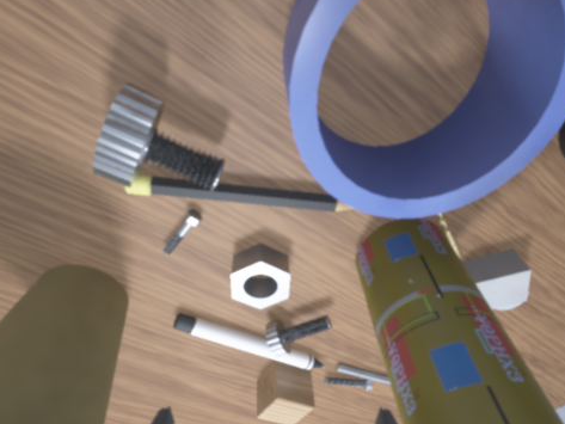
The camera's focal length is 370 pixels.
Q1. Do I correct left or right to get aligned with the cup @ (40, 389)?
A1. Left

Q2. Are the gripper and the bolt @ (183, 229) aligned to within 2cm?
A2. No

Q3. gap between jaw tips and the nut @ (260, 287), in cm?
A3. About 11.0cm

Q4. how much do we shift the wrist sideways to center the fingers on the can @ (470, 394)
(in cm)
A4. Right: 6.5cm

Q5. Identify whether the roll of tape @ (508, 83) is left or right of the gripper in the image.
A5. Right

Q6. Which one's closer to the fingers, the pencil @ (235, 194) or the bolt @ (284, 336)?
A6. The pencil

